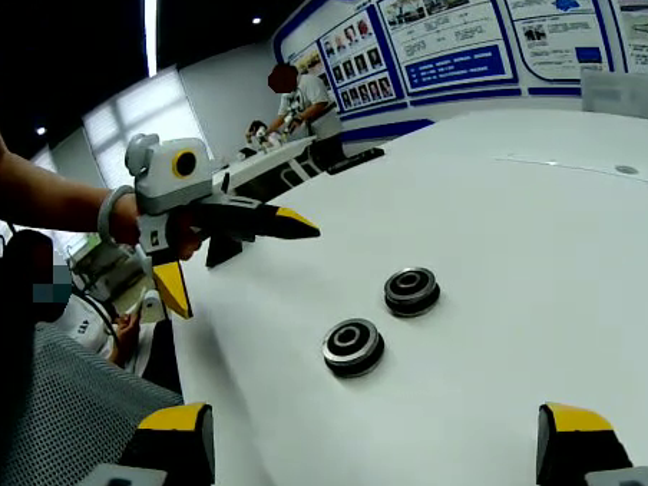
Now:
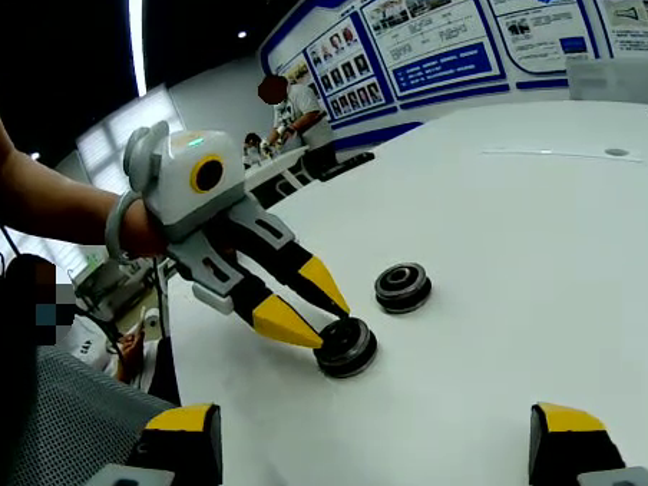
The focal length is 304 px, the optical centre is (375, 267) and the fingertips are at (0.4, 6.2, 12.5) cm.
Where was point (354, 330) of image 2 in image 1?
[363, 332]
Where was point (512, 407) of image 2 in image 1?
[516, 411]
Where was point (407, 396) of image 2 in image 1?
[414, 398]
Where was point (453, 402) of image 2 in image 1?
[459, 405]
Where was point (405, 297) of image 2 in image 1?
[414, 302]
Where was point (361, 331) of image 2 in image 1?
[370, 333]
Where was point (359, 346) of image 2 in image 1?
[368, 348]
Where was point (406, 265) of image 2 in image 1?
[416, 271]
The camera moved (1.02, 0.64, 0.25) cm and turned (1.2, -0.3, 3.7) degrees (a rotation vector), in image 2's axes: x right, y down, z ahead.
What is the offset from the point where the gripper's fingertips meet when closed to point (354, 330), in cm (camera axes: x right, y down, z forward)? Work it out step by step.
In image 1: (363, 332)
Lens distortion: small
Without the rotation = (363, 332) rotated by (-1.2, 0.3, -3.7) degrees = (369, 339)
Parallax in x = 369 - 354 = 15 px
Pixels from centre = 369 - 375 = -6 px
Depth = (focal length * move right - pixels from centre * move ahead) / parallax = (304 * 1.02 - (-6) * 0.25) / 15 = (310.08 - (-1.5)) / 15 = 311.58 / 15 = 20.8 cm
Right of the camera = (x - centre x) * depth / focal length = (354 - 375) * 20.8 / 304 = -1.4 cm
Down from the camera = (y - centre y) * depth / focal length = (330 - 267) * 20.8 / 304 = 4.3 cm
Offset = (right, down, depth) - fingertips = (-1.4, 4.3, 20.8) - (0.4, 6.2, 12.5) = (-1.8, -1.9, 8.3) cm
Between the fingers? no
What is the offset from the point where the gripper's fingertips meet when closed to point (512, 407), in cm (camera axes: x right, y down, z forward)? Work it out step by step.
In image 1: (516, 411)
Lens distortion: too large to triangulate
Estimated depth: about 13.2 cm
Right of the camera: about 7.0 cm
Down from the camera: about 7.2 cm
Offset = (right, down, depth) - fingertips = (7.0, 7.2, 13.2) - (0.4, 6.2, 12.5) = (6.6, 1.0, 0.7) cm
Between the fingers? no
